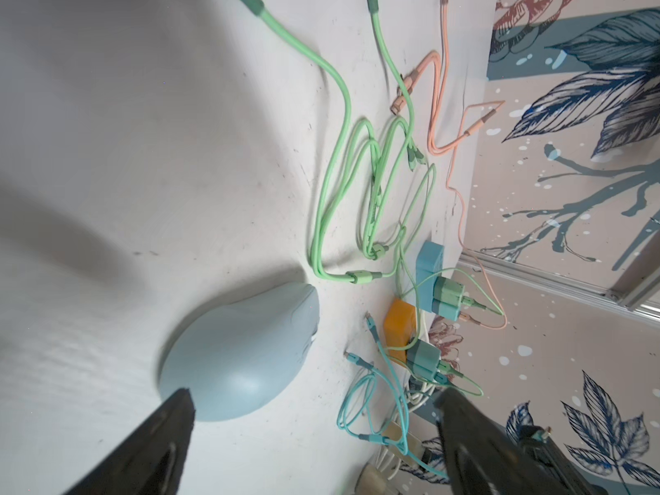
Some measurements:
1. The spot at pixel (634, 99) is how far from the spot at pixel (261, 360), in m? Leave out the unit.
0.729
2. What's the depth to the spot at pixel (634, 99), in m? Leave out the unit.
0.506
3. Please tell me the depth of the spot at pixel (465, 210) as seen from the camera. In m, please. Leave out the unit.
0.779
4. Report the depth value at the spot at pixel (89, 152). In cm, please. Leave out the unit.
8.6
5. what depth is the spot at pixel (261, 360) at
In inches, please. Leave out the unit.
5.4
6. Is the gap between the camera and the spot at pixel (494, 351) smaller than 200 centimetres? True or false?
True.
